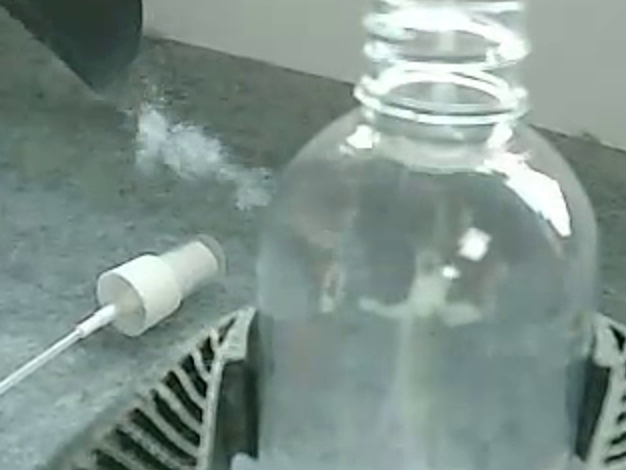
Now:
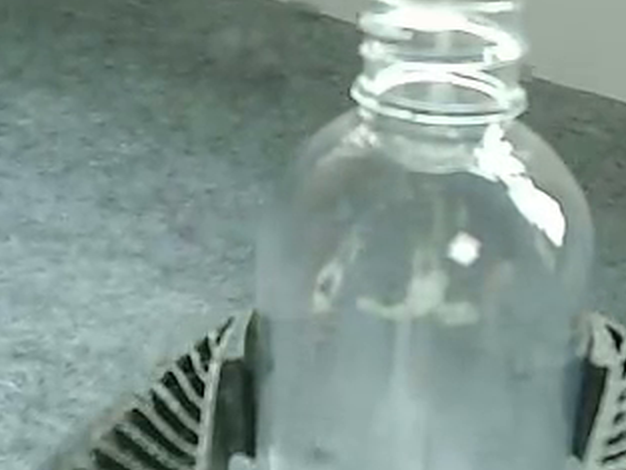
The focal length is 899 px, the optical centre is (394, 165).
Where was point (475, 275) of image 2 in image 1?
moved
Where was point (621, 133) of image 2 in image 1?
hidden
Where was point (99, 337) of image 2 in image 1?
out of view
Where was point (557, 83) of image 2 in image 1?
hidden
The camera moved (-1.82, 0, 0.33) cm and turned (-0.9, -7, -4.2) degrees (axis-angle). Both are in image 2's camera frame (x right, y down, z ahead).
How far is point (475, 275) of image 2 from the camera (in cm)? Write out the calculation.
In image 1: it moved, so can't triangulate
Depth: about 10.8 cm
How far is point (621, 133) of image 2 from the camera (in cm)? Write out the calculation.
In image 1: hidden, so can't triangulate
Depth: about 43.2 cm
